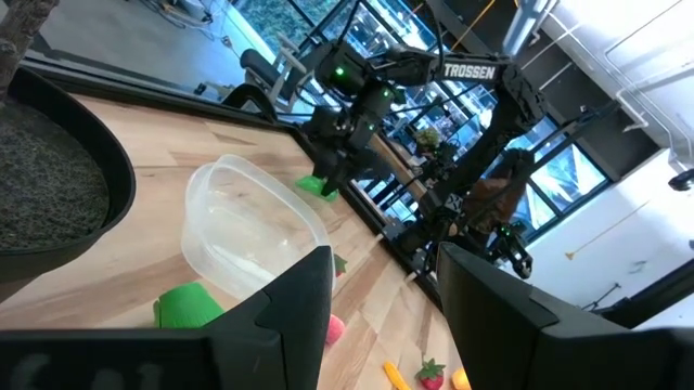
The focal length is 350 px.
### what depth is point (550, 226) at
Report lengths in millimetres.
Roughly 4319 millimetres

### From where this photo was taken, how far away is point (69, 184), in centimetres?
Roughly 16.9 centimetres

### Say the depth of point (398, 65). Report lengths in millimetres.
Roughly 539 millimetres

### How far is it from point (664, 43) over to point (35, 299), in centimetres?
Roughly 449.2 centimetres

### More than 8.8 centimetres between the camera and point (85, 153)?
Yes

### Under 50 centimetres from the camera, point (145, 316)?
Yes

